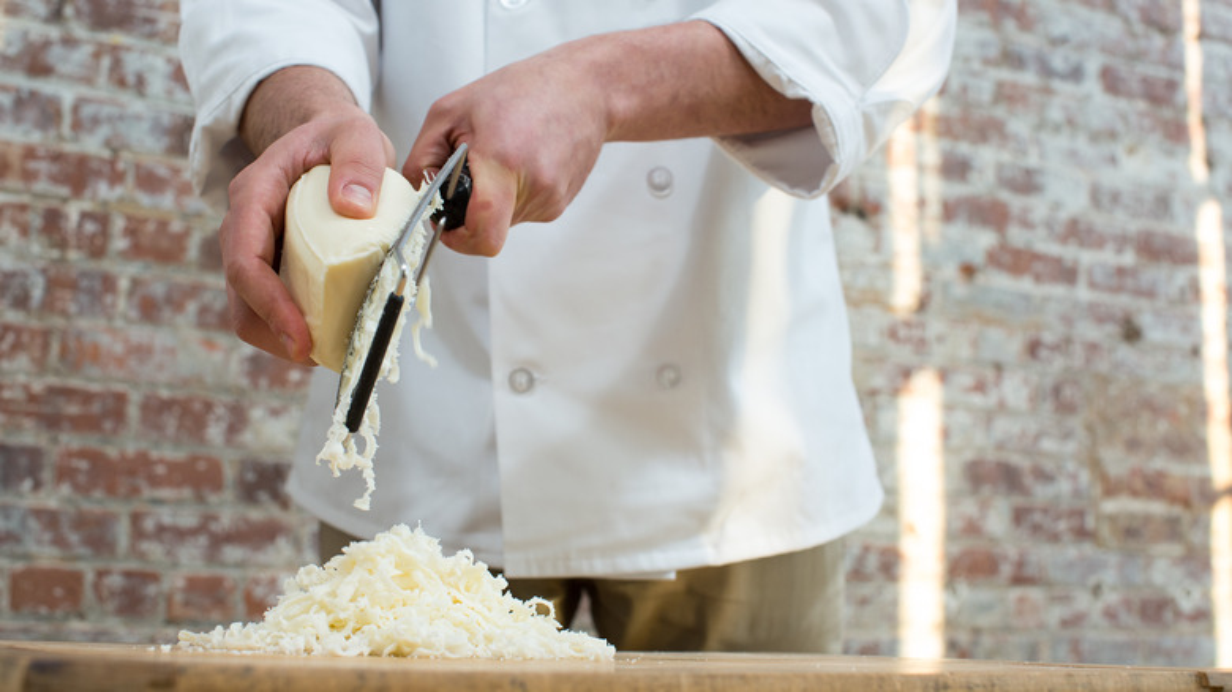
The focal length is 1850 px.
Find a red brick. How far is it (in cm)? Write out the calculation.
Position in the image: (214, 539)
Endpoints: (130, 533), (297, 544)
Apparent size = sqrt((297 - 130)**2 + (544 - 533)**2) = 167 px
Physical size ~ 20.0 cm
Depth = focal length * physical size / apparent size = 1850 * 20.0 / 167 = 221.6 cm
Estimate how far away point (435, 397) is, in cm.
165.0
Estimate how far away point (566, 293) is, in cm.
165.5
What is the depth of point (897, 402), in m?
2.626
